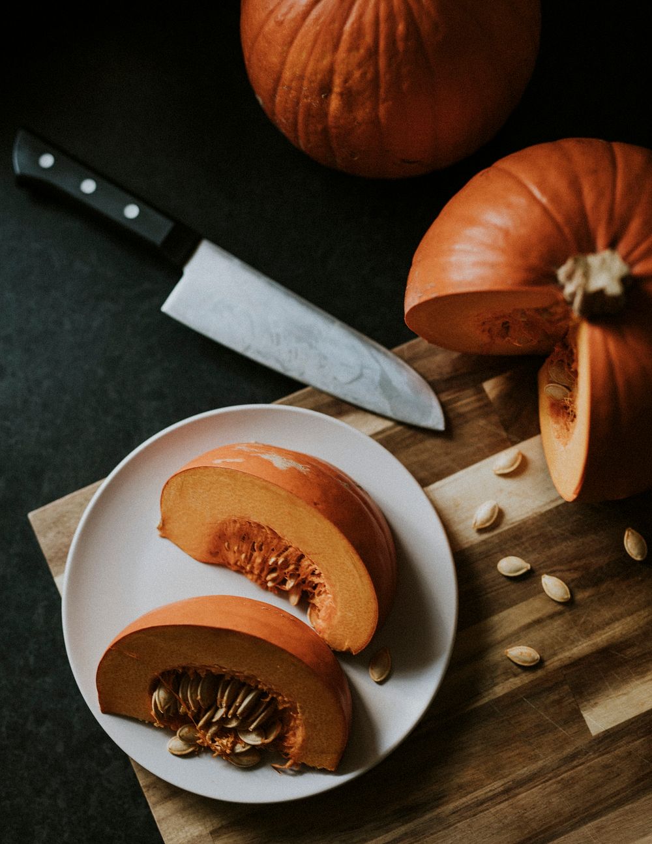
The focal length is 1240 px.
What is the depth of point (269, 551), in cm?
68.8
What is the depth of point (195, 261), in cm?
74.0
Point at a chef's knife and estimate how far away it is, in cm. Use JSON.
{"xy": [243, 299], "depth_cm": 73.7}
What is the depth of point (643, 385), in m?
0.621
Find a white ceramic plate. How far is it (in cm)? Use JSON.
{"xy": [167, 576], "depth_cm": 72.1}
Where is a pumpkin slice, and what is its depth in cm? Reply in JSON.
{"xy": [218, 661], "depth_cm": 64.7}
